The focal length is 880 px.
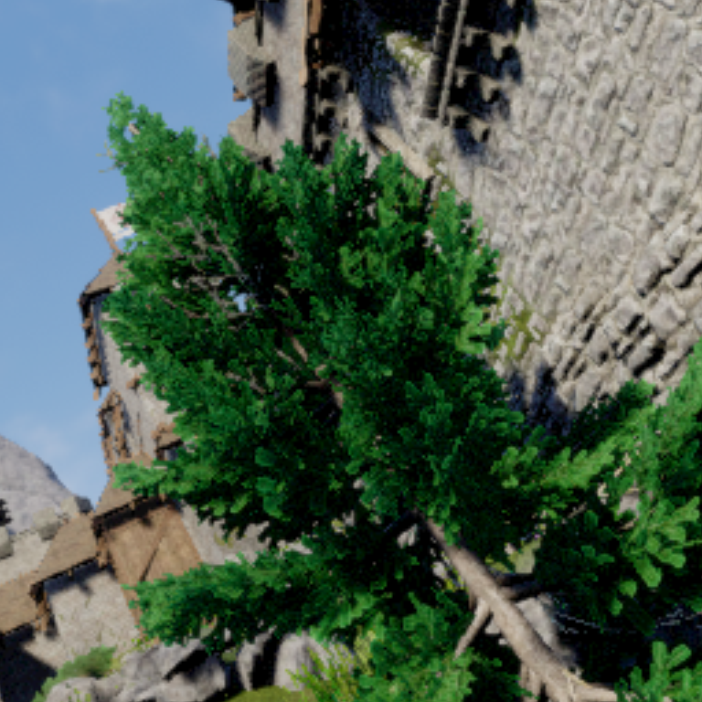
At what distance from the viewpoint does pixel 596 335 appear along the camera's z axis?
15.0 m

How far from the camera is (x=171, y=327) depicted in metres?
5.54

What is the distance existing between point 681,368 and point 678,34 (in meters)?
4.70

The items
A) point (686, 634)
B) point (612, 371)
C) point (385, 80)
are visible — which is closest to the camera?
point (686, 634)

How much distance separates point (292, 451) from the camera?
4.92 metres

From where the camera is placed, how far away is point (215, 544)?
3346cm

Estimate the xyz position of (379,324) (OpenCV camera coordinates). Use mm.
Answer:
(121, -151, 4265)

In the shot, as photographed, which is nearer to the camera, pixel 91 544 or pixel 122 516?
pixel 122 516

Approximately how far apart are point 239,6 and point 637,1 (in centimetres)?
2173

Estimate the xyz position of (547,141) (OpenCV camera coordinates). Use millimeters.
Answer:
(3228, -3590, 14755)

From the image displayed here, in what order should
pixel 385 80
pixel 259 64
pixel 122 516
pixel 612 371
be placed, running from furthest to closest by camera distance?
pixel 122 516, pixel 259 64, pixel 385 80, pixel 612 371

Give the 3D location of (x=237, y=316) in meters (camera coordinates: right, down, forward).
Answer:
(-0.80, -0.26, 5.97)

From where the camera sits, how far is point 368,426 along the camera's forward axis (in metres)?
4.27

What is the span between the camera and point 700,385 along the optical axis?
473 centimetres

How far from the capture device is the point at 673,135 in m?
12.6

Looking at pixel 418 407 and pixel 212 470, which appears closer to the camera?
pixel 418 407

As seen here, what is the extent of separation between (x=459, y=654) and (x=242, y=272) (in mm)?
2602

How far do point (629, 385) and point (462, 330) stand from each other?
55.5 inches

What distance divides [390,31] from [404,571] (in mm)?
13895

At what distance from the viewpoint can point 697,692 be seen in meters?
4.29

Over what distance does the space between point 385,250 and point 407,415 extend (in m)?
1.53

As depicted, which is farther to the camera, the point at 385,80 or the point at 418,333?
the point at 385,80

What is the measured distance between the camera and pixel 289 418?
16.3ft
